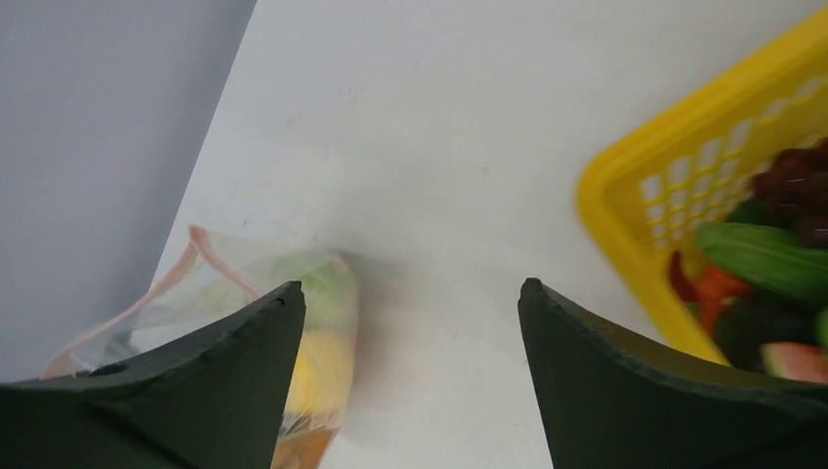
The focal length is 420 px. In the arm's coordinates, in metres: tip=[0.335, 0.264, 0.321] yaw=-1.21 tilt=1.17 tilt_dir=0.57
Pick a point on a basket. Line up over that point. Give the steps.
Basket: at (665, 181)
Going straight down, the gripper lands at: (537, 317)
Error right in the picture ≈ 0.100 m
Error up in the picture ≈ 0.062 m
Picture right, in the arm's axes = (cos(yaw), sin(yaw)) = (cos(-1.21), sin(-1.21)) = (0.353, -0.936)
Picture up, in the arm's axes = (-sin(yaw), cos(yaw)) = (0.936, 0.353)
Move = error right × picture right + error up × picture up = 0.100 × (0.353, -0.936) + 0.062 × (0.936, 0.353) = (0.093, -0.072) m
Target = tip + move = (0.335, 0.264) + (0.093, -0.072) = (0.428, 0.192) m
Length of the move = √(0.093² + (-0.072)²) = 0.118 m
Already lined up (within 0.02 m)? 0.118 ≥ 0.02, so no
